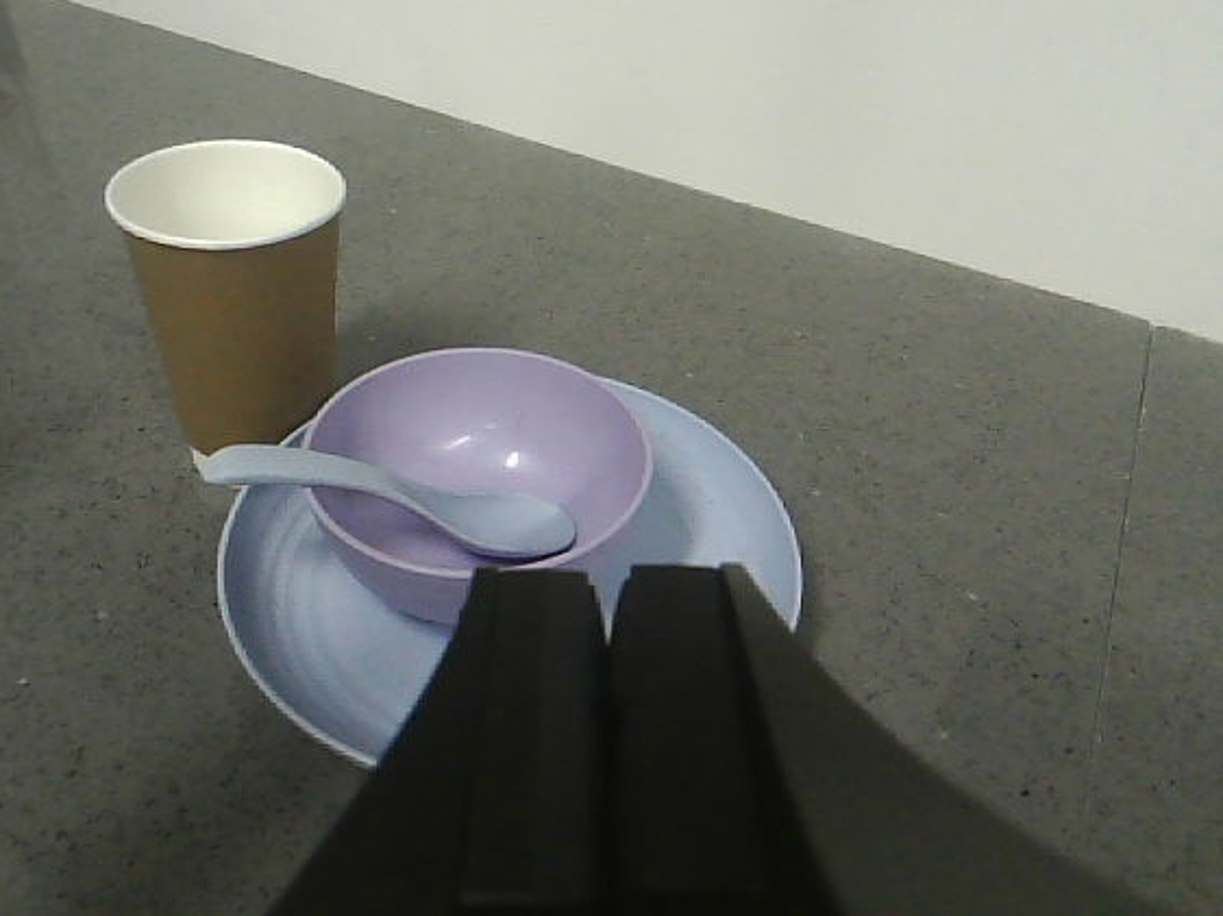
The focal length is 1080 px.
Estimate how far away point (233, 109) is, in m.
0.801
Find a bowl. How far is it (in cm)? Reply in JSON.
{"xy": [468, 416], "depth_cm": 47.2}
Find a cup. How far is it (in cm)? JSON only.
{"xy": [227, 220], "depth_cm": 46.8}
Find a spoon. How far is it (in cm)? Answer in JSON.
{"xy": [512, 525], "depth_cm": 44.7}
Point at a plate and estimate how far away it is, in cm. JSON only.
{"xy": [334, 655], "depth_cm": 39.2}
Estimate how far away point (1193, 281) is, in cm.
64.3
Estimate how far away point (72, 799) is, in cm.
34.6
